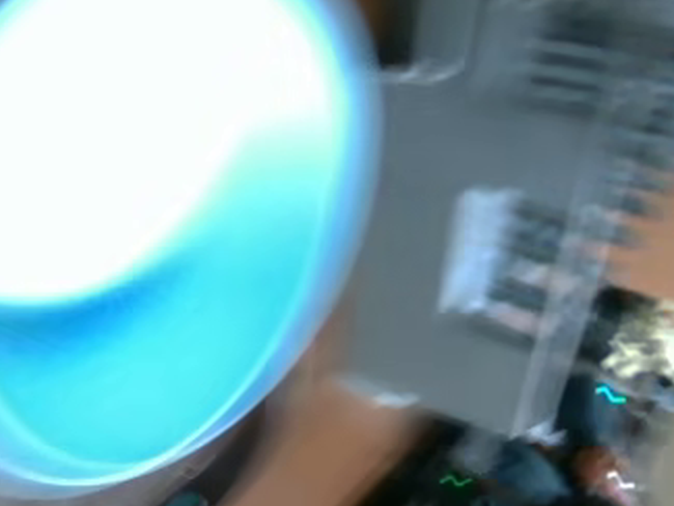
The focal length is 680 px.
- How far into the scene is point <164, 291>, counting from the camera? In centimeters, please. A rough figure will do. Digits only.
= 20
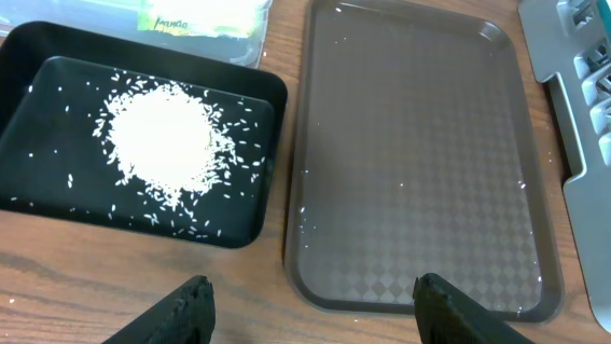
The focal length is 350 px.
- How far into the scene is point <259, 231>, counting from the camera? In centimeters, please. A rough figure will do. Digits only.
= 33
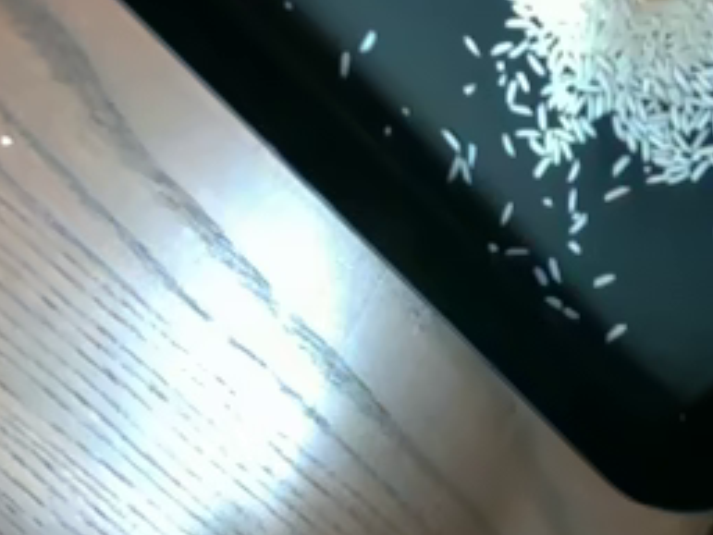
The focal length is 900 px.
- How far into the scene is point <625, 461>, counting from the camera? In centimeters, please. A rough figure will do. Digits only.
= 22
